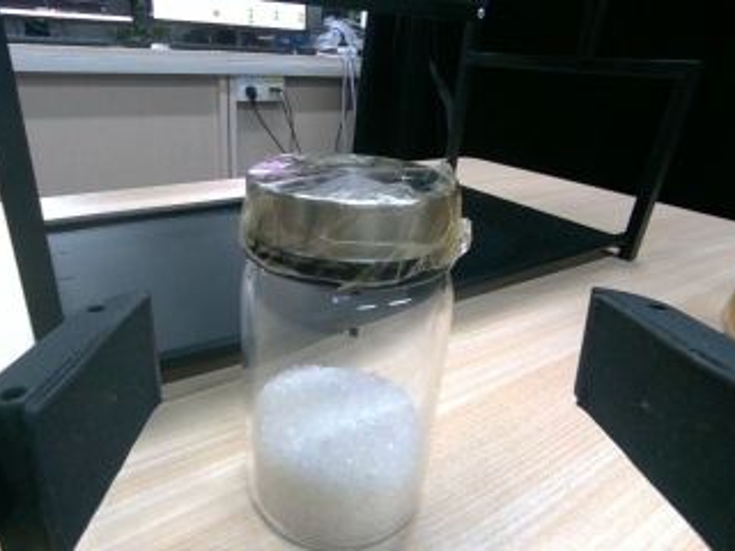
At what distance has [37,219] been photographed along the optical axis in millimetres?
180

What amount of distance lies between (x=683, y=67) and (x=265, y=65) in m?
1.469

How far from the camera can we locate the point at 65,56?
1203mm

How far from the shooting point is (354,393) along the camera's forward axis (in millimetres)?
119

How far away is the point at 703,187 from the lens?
952 mm

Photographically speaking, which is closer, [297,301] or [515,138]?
[297,301]

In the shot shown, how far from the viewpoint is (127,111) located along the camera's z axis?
1373mm

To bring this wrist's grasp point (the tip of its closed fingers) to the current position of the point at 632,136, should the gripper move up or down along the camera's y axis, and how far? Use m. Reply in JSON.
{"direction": "up", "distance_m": 0.291}

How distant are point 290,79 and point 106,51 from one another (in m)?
0.593

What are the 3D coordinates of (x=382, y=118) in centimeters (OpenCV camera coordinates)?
(4.4, -49.5, 158.1)

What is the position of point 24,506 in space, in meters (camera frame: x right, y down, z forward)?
(-0.043, 0.029, 0.059)

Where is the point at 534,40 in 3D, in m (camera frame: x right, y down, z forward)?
(0.396, -0.563, 1.226)

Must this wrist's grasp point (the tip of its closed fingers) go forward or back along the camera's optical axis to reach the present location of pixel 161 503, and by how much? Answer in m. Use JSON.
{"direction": "forward", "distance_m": 0.030}

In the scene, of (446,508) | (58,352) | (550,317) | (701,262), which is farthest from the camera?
(701,262)

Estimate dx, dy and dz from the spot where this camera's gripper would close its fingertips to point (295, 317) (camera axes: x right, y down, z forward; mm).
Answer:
(-17, 2, 1)

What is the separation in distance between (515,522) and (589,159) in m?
1.132

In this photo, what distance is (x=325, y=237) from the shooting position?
0.343ft

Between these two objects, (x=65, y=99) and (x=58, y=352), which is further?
(x=65, y=99)

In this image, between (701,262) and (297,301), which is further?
(701,262)

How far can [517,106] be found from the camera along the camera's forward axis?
50.38 inches

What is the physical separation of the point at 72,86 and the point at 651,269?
141.9cm

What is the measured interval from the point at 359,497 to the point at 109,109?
1.502 metres

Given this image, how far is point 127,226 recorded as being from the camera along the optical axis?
0.331m

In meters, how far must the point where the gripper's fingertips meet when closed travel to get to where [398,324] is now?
0.008

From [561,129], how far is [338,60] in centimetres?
88.3

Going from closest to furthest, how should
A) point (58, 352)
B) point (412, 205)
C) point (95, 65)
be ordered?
point (58, 352) < point (412, 205) < point (95, 65)

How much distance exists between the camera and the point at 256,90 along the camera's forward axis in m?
1.612
